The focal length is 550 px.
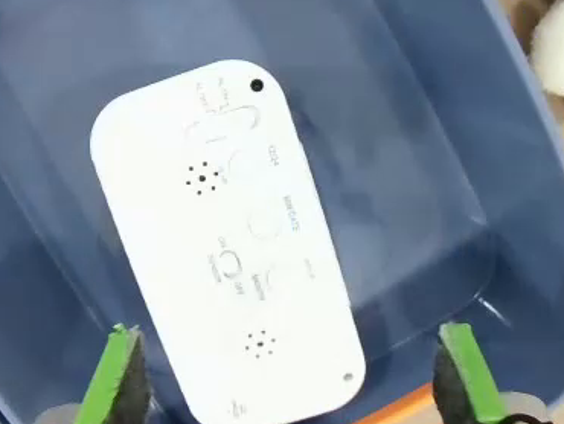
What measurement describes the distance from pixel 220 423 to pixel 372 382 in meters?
0.076

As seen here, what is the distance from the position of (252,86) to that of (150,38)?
0.235ft

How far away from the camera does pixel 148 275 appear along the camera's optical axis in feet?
0.611

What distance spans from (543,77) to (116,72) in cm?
18.5

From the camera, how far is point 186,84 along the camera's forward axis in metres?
0.177

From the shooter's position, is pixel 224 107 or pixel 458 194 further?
pixel 458 194

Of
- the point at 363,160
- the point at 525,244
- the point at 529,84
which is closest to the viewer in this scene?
the point at 529,84

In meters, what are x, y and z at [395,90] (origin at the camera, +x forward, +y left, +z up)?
(0.232, -0.049, 0.052)

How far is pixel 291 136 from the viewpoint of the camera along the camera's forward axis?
18.4cm

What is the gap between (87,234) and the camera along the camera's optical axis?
24.0cm

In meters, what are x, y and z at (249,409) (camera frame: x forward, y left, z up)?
(0.199, 0.012, -0.074)

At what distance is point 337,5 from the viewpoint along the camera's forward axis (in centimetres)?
22.4

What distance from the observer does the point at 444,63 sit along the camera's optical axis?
19.2cm

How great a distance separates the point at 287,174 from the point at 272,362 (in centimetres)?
6.8

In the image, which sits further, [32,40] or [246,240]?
[32,40]

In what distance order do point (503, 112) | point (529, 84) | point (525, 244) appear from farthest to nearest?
point (525, 244)
point (503, 112)
point (529, 84)

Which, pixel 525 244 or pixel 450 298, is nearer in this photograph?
pixel 525 244

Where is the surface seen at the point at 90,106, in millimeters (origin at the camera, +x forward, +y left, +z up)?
(228, 83, 46)

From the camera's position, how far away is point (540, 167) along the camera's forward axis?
0.539ft

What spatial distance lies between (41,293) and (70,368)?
35mm

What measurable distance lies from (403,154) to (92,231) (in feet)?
0.469

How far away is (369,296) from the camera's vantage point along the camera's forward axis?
253 millimetres

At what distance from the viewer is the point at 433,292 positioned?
252 mm
